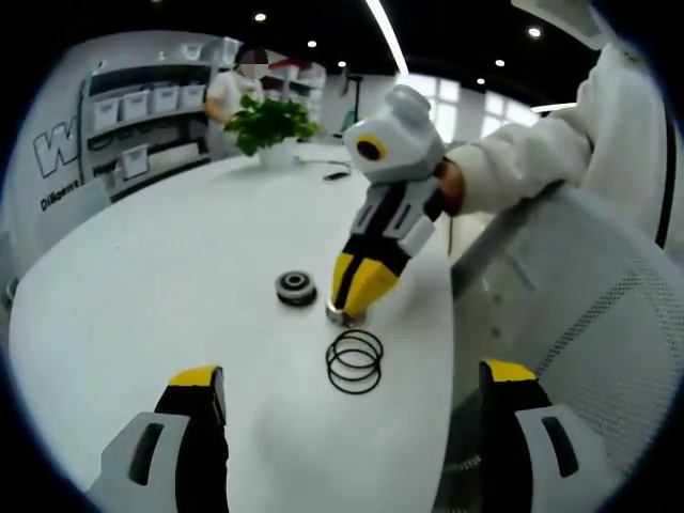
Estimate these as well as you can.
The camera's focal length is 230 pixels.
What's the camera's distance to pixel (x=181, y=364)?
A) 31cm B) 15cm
B
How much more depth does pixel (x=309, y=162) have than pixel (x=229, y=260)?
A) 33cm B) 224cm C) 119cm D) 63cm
D
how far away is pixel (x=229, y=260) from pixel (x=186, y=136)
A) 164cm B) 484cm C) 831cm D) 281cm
D
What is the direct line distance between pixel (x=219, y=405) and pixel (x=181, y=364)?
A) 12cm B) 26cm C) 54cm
A
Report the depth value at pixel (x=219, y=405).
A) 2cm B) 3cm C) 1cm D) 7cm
D
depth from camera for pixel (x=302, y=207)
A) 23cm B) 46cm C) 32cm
B
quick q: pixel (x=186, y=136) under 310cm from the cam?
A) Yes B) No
A
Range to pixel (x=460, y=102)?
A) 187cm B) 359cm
B
